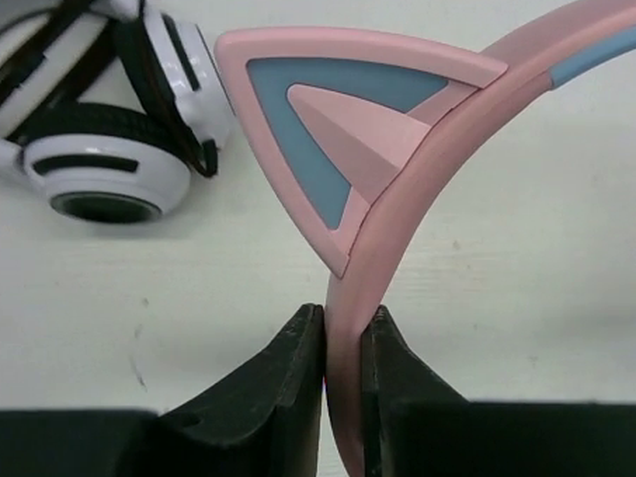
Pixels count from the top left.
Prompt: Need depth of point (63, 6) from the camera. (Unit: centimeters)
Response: Roughly 38.0 cm.

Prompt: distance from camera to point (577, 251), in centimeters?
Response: Roughly 44.4 cm.

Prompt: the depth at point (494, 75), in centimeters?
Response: Roughly 10.4 cm.

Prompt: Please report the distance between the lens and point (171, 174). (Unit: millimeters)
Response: Roughly 351 mm.

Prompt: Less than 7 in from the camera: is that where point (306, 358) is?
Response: Yes.

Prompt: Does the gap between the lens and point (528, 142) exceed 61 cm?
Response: No.

